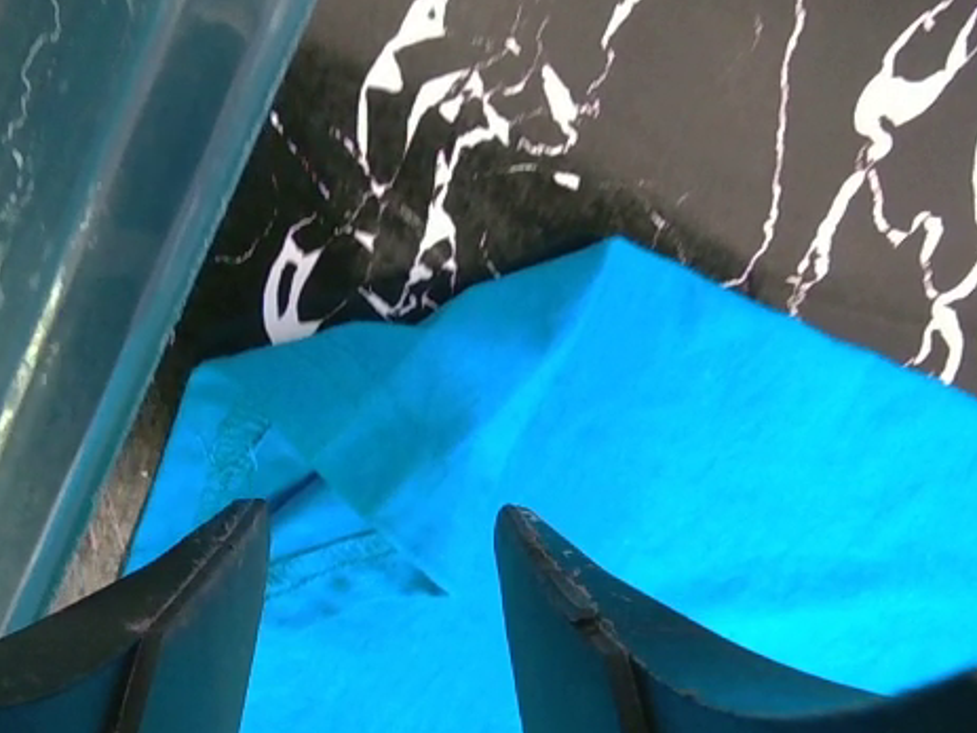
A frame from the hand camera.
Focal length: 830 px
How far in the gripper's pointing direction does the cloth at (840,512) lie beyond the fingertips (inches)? 1.7 inches
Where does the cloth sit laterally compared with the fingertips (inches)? Right 5.0 inches
